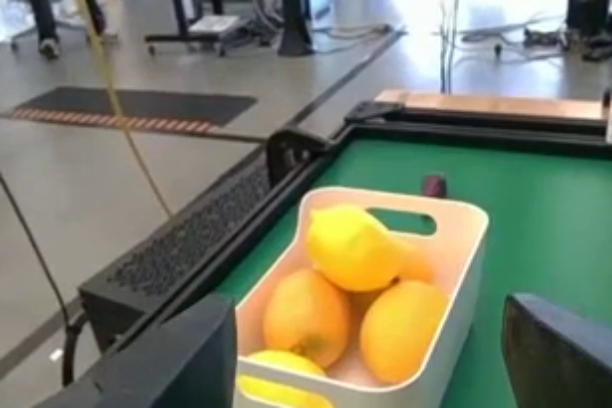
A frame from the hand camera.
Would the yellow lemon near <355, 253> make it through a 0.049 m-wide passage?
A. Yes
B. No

B

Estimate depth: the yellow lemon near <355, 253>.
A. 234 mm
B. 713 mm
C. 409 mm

C

